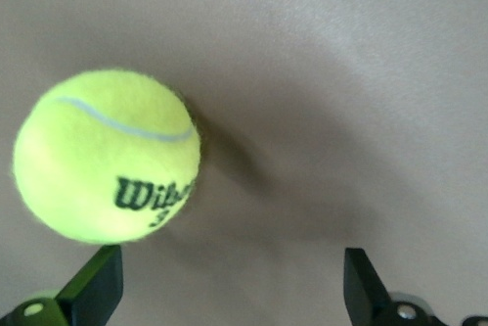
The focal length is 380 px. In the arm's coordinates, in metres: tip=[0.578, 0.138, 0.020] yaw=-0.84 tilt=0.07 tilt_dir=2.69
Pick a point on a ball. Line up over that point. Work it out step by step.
Ball: pixel (107, 166)
Where the gripper would land: (242, 233)
Gap right in the image ≈ -0.035 m
Gap up in the image ≈ 0.050 m
Image right, in the arm's axes = (cos(yaw), sin(yaw)) = (cos(-0.84), sin(-0.84)) = (0.667, -0.745)
Image up, in the arm's axes = (-sin(yaw), cos(yaw)) = (0.745, 0.667)
Move = gap right × image right + gap up × image up = -0.035 × (0.667, -0.745) + 0.050 × (0.745, 0.667) = (0.014, 0.059) m
New position = tip + move = (0.578, 0.138) + (0.014, 0.059) = (0.592, 0.197) m
Distance to move = √(0.014² + 0.059²) = 0.061 m
Already lined up (within 0.02 m)? 0.061 ≥ 0.02, so no
